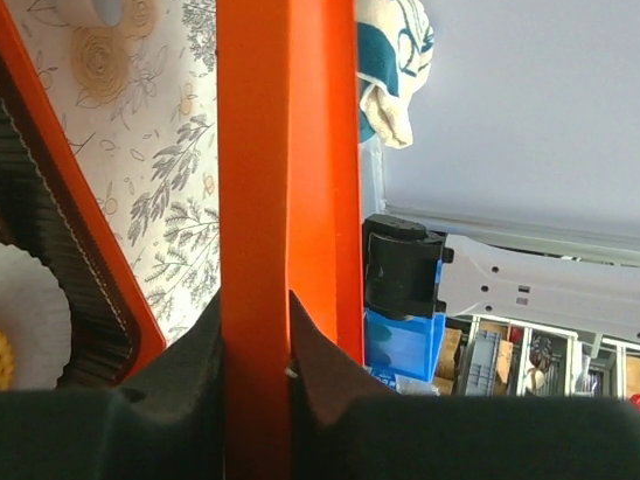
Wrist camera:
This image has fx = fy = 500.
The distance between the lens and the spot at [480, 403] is 35 millimetres.
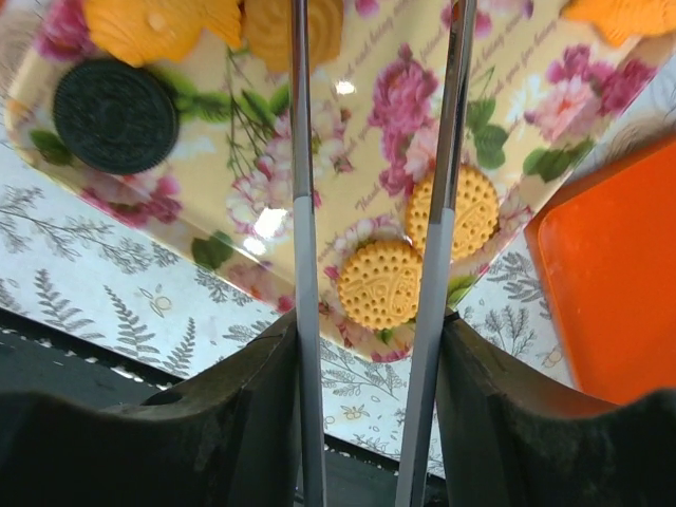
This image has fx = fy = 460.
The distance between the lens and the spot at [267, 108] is 206 millimetres.
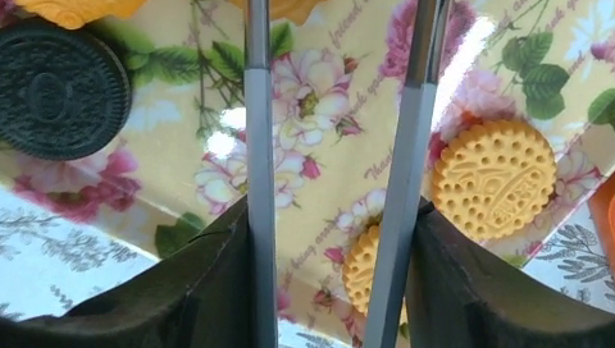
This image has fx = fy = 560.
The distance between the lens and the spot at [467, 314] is 71 millimetres.
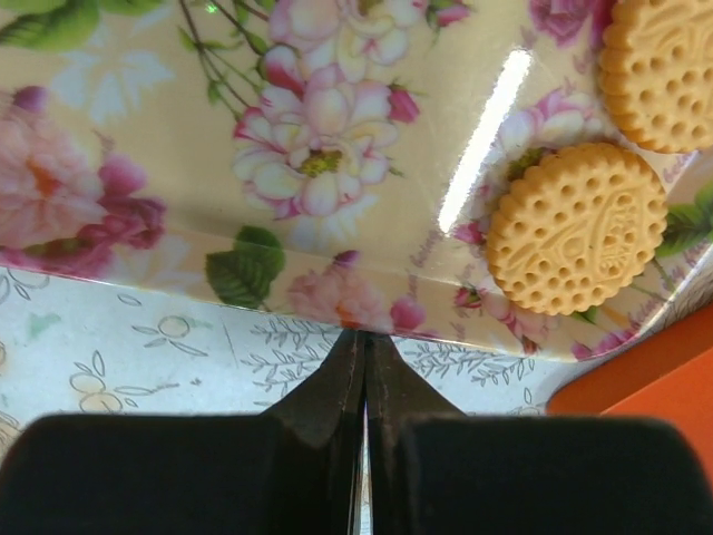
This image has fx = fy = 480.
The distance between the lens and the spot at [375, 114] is 109 millimetres.
